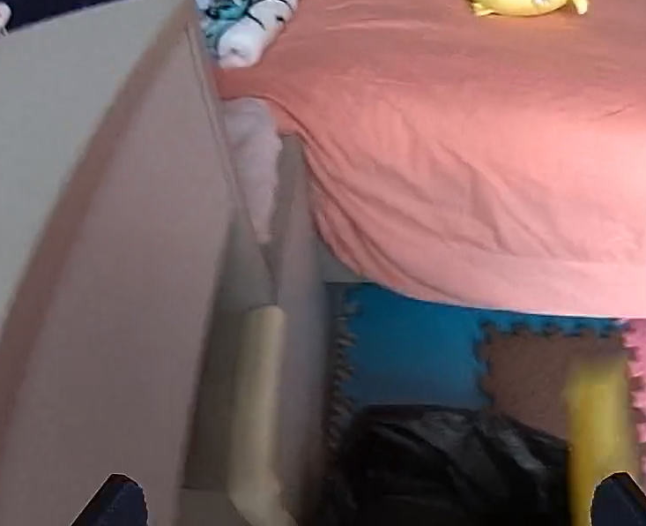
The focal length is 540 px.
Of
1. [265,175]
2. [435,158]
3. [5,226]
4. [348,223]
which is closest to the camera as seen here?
[5,226]

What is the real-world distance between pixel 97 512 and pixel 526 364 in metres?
0.928

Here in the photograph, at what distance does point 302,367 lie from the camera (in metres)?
0.669

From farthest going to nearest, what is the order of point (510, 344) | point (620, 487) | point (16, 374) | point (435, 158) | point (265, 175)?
point (510, 344)
point (435, 158)
point (265, 175)
point (16, 374)
point (620, 487)

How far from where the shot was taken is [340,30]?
79.8cm

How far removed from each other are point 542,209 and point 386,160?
0.239 m

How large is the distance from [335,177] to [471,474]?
0.440 m

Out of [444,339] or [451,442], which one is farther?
[444,339]

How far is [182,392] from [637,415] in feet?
2.737

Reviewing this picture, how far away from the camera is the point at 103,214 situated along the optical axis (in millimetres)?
210

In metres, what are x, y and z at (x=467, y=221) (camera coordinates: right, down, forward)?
(0.209, -0.064, 0.776)

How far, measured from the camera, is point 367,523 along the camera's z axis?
0.729 metres

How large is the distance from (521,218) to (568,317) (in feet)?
1.029

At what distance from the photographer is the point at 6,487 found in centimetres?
13.3

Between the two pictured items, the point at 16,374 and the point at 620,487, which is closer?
the point at 620,487

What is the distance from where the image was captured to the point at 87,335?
7.70 inches

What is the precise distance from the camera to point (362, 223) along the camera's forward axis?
79.4 cm

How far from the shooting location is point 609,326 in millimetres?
937

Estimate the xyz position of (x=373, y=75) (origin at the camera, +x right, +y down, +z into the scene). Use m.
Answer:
(0.063, -0.255, 0.707)

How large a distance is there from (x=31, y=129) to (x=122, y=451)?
0.148 metres

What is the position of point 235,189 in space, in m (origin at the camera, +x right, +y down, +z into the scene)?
(-0.067, -0.057, 0.412)

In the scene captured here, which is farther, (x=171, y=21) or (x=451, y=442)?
(x=451, y=442)

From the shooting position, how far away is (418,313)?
101.3 centimetres
